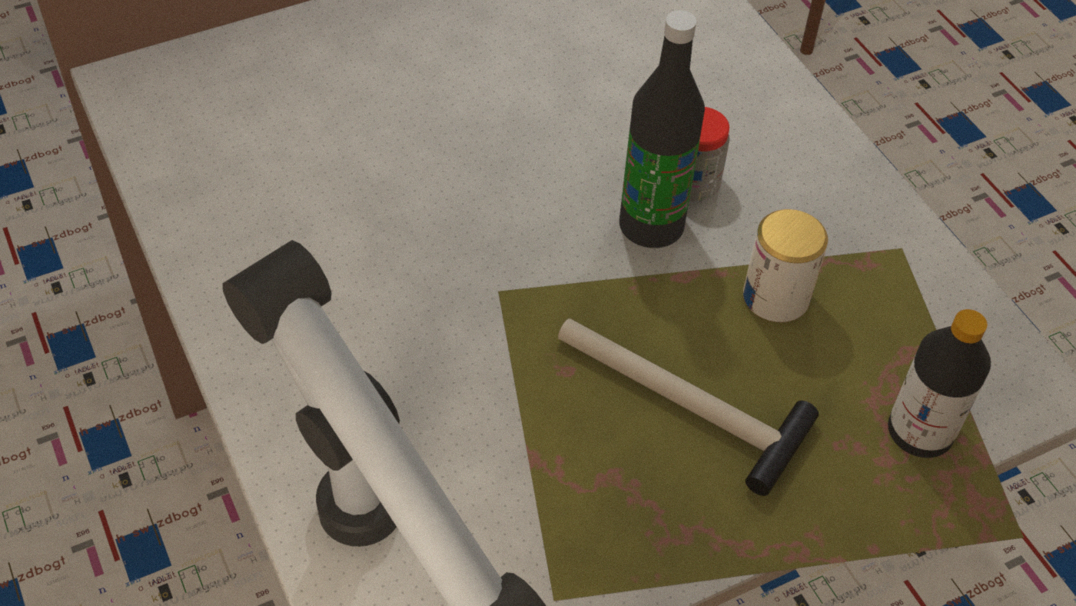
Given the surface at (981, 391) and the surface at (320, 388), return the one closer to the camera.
the surface at (320, 388)
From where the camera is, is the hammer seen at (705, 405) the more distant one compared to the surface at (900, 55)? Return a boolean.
false
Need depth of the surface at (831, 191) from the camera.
5.3 ft
